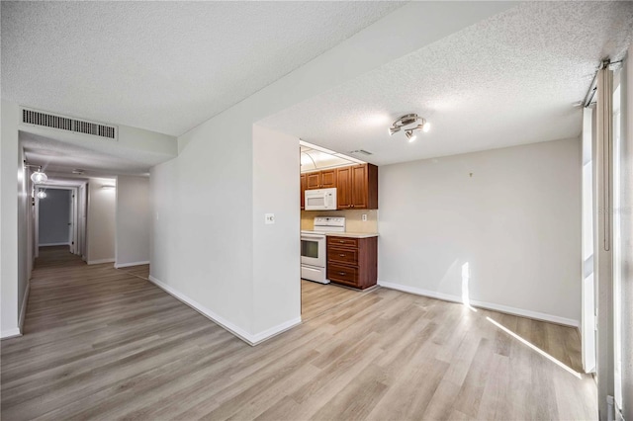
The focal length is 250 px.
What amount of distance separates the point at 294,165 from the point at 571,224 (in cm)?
338

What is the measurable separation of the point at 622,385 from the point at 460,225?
2.57m

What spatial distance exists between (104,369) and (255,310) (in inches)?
51.3

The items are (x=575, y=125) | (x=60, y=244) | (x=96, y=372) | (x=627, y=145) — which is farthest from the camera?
(x=60, y=244)

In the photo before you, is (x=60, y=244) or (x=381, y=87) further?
(x=60, y=244)

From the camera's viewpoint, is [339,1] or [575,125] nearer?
[339,1]

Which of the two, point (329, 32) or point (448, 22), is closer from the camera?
point (448, 22)

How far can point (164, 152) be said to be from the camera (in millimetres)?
3877

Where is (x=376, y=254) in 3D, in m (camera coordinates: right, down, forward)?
(1.12, 0.83, 4.70)

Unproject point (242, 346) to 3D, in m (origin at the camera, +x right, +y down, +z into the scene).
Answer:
(-0.74, 1.36, 2.51)

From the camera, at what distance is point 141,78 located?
2.26 m

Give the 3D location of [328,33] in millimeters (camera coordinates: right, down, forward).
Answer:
(85, -1218, 1715)

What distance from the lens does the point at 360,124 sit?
2627 millimetres

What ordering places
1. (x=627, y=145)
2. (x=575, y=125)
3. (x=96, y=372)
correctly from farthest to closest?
1. (x=575, y=125)
2. (x=96, y=372)
3. (x=627, y=145)

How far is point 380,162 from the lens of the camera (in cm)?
442

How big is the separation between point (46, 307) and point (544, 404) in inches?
222

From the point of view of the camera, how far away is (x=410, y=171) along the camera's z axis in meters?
4.29

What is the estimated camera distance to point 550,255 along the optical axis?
3.10 m

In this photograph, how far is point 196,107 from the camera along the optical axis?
113 inches

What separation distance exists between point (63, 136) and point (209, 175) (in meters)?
1.78

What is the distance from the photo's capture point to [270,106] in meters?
2.37

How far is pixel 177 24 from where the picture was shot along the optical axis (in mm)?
1608

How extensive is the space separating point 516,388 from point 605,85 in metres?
2.18
